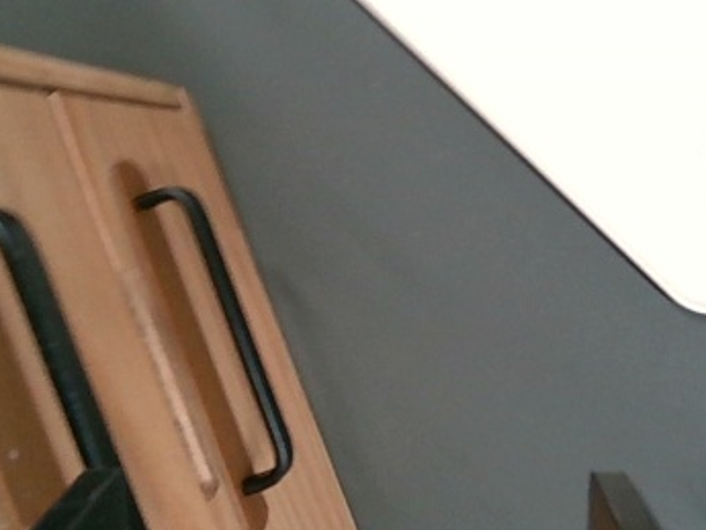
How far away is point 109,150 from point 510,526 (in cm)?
35.2

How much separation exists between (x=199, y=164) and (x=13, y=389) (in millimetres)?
254

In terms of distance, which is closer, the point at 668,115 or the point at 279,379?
the point at 668,115

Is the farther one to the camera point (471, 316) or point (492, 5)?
point (471, 316)

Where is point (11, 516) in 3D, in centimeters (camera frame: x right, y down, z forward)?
(-11.5, 8.5, 27.8)

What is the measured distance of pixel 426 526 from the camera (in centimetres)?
55.1

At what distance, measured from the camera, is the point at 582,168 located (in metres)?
0.489

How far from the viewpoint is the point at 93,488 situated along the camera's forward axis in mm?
137

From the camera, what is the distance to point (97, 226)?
0.389 meters

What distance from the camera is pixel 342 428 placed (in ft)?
1.828

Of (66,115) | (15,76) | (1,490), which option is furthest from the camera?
(66,115)

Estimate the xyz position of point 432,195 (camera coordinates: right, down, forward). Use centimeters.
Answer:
(5.3, -4.6, 51.9)

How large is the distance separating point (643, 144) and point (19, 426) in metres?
0.378

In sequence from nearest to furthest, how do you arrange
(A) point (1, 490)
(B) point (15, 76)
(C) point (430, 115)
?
(A) point (1, 490)
(B) point (15, 76)
(C) point (430, 115)

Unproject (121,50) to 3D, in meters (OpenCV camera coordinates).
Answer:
(-0.163, -0.152, 0.558)

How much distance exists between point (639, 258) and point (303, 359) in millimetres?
235

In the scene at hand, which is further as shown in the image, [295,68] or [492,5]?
[295,68]

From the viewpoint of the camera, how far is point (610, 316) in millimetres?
501

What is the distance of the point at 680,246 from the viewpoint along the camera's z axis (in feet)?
1.579

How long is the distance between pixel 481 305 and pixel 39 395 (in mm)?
295

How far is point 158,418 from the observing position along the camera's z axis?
1.255 ft

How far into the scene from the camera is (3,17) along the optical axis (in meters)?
0.577

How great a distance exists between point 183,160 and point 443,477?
0.273m
